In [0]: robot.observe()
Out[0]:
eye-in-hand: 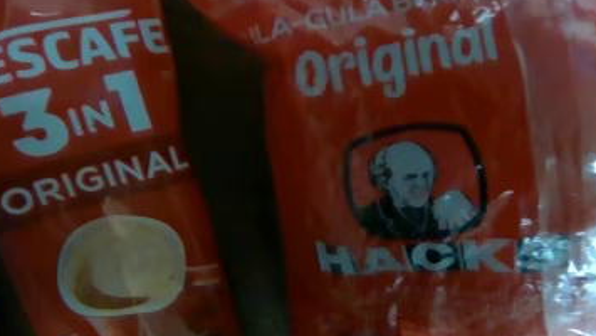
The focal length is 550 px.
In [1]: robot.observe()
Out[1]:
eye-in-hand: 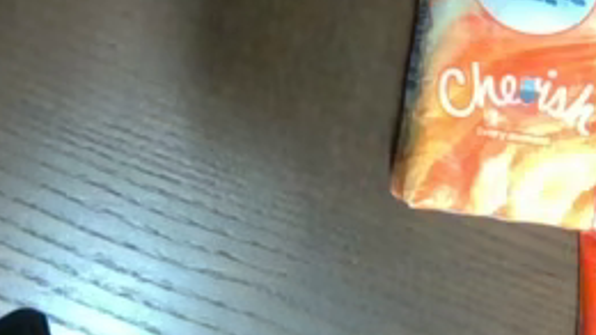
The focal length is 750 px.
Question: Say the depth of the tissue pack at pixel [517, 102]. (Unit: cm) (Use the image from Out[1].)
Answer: 18.4 centimeters

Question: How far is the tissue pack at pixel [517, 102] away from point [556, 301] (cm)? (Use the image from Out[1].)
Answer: 7.3 centimeters

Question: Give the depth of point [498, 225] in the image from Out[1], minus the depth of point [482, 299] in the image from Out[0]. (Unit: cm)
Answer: 14.7 centimeters

